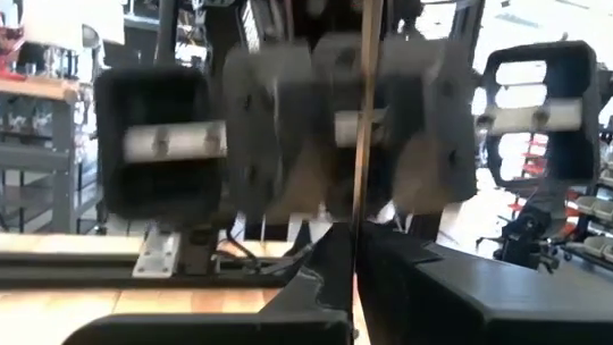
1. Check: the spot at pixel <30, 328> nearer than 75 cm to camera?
Yes
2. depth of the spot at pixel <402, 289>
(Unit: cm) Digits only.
6.6
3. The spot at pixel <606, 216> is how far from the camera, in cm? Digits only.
291.5
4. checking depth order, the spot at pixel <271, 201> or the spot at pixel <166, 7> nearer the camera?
spot at pixel <271, 201>
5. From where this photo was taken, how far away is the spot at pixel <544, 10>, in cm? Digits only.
418.0
